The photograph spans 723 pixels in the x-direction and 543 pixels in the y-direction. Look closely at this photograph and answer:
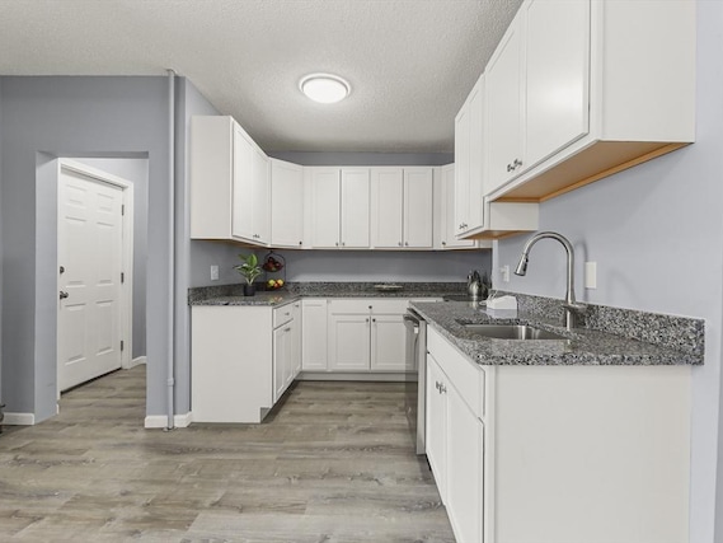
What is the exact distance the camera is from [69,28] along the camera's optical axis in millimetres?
2337

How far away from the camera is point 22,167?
9.50 feet

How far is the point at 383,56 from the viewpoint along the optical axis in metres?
2.52

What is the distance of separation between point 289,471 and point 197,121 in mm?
2448

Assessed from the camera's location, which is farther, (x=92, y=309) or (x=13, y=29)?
(x=92, y=309)

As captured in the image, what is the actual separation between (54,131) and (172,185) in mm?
965

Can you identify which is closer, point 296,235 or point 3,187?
point 3,187

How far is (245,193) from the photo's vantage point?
10.7 ft

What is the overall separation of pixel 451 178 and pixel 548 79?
9.24ft

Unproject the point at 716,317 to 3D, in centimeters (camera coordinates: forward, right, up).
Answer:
(102, 94, -12)

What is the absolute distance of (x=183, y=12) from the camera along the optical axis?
2143mm

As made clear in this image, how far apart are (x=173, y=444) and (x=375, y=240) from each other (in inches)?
102

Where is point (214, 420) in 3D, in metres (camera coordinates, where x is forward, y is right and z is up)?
(2.91, -1.06, -1.07)

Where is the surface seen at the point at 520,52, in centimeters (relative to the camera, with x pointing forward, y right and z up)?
(154, 62, 86)

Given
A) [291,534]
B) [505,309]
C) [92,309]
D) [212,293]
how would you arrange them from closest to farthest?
[291,534] < [505,309] < [212,293] < [92,309]

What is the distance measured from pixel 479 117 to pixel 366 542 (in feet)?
6.75

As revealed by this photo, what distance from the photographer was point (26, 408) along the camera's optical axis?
2893 millimetres

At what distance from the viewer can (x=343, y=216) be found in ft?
14.0

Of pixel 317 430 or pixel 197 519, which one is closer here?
pixel 197 519

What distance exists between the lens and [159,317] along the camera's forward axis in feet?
9.43

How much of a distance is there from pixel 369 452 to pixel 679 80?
2.23 m

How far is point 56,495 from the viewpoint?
6.50 feet

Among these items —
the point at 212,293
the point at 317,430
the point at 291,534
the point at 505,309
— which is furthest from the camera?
the point at 212,293
